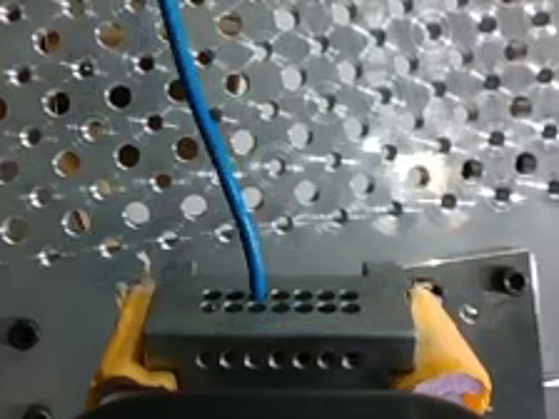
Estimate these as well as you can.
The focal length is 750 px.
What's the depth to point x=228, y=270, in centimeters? 26.0 centimeters
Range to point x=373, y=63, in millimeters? 261 millimeters
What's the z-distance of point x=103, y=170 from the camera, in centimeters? 25.1 centimeters
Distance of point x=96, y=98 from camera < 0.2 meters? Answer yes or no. No
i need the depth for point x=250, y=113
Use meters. 0.257 meters
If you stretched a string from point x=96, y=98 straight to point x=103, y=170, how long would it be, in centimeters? 2.4 centimeters
